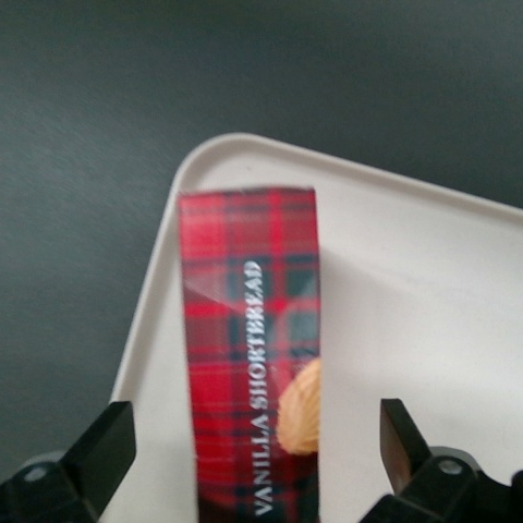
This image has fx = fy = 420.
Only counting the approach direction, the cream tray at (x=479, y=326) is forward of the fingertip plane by 6.4 cm.
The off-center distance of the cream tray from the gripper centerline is 11.7 cm right.
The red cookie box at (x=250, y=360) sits 5.2 cm from the gripper's fingertips.
